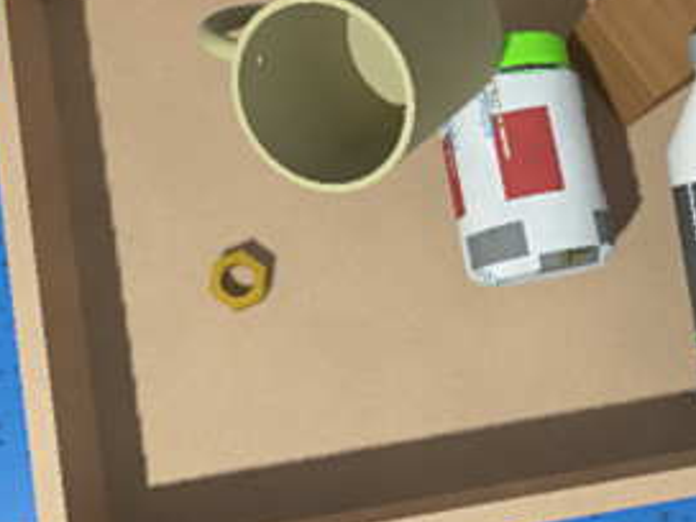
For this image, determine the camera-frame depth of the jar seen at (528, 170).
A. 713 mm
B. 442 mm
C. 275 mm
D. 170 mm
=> B. 442 mm
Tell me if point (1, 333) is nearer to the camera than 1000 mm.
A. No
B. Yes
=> B. Yes
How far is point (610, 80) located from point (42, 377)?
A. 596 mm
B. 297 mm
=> B. 297 mm
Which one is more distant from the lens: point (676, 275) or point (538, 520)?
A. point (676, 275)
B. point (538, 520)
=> A. point (676, 275)
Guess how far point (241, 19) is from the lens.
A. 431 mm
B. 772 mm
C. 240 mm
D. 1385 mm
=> A. 431 mm
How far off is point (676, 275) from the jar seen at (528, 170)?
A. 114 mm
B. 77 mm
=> A. 114 mm
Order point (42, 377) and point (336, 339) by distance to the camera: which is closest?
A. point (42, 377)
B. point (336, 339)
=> A. point (42, 377)
